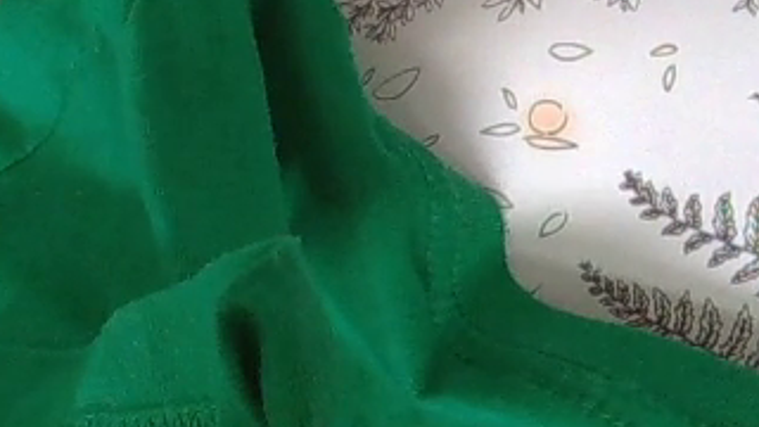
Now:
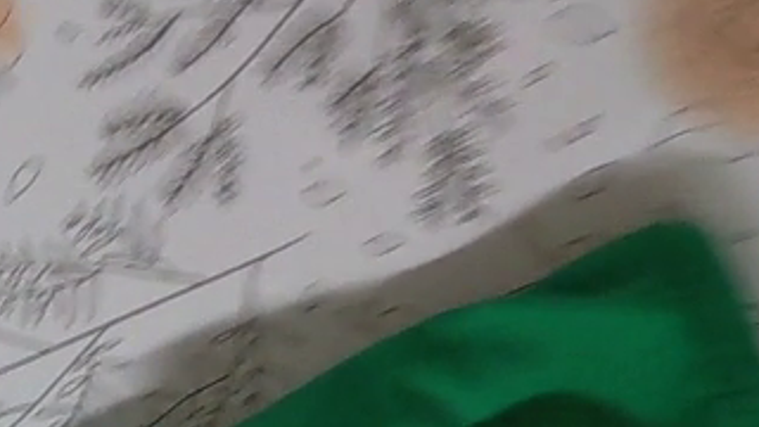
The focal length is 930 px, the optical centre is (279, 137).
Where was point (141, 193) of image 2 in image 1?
out of view
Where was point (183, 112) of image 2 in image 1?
out of view
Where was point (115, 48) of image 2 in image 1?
out of view
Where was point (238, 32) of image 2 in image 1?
out of view
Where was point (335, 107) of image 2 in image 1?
out of view
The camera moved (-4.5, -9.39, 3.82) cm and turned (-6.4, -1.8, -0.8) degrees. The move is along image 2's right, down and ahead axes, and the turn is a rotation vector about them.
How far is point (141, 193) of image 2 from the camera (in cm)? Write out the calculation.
Match in image 1: out of view, so can't triangulate
Depth ~ 19.5 cm
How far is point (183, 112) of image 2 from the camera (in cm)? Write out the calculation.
Match in image 1: out of view, so can't triangulate
Depth ~ 19.1 cm
